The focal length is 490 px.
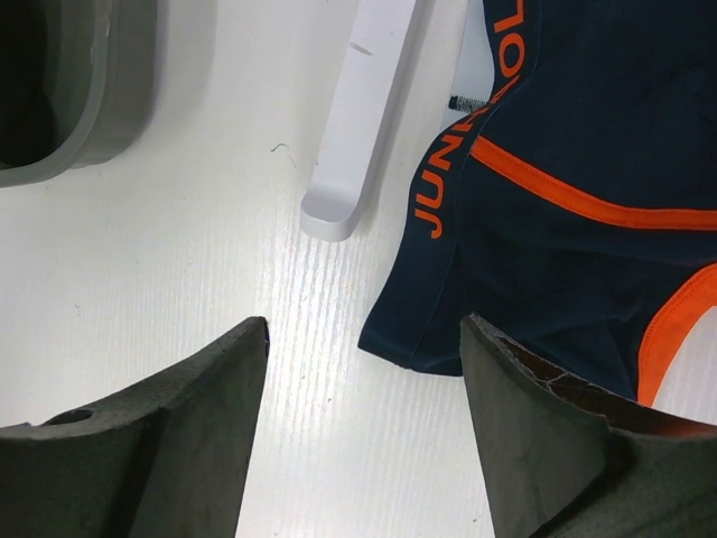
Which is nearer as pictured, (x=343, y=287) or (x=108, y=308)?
(x=343, y=287)

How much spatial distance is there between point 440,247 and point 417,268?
0.055ft

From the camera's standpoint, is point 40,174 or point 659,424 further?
point 40,174

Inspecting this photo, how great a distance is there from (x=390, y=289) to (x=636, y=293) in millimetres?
120

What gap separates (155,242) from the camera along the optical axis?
30.7cm

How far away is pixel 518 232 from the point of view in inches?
9.01

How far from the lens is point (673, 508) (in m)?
0.050

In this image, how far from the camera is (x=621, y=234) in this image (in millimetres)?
215

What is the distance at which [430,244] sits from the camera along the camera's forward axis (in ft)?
0.824

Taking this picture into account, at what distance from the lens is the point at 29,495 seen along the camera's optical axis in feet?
0.167

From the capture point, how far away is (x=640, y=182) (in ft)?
0.704

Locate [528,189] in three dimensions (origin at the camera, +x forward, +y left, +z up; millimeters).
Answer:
(212, -75, 35)

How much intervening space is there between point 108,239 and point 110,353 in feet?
0.250

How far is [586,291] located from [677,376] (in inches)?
2.96

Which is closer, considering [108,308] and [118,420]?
[118,420]

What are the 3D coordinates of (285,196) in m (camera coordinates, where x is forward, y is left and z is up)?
(0.284, 0.043, 0.042)

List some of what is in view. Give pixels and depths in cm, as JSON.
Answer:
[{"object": "underwear", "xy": [623, 146], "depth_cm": 21.3}]

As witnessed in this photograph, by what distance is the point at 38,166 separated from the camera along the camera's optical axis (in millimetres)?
248
